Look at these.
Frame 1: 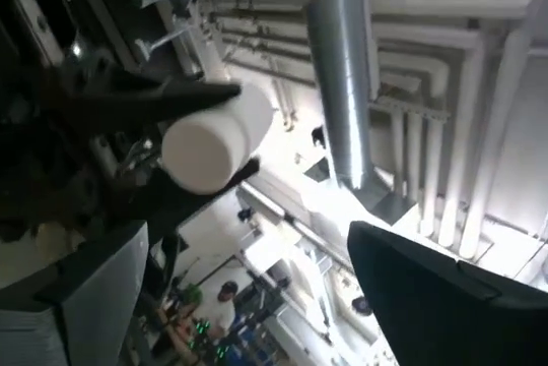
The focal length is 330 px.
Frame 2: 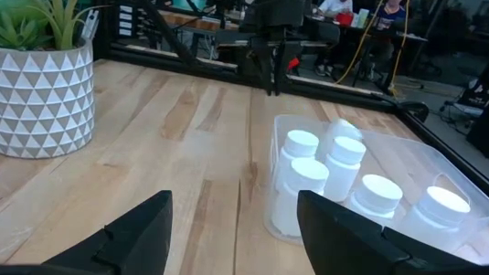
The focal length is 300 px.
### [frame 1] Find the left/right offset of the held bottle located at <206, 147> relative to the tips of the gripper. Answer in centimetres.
1.9 cm to the left, more or less.

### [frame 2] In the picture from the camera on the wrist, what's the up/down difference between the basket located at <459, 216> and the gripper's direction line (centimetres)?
Around 8.4 cm down, I think.

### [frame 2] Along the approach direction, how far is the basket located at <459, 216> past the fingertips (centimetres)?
The basket located at <459, 216>: 12.4 cm.

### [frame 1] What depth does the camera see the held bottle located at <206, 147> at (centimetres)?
The camera is 14.5 cm from the held bottle located at <206, 147>.

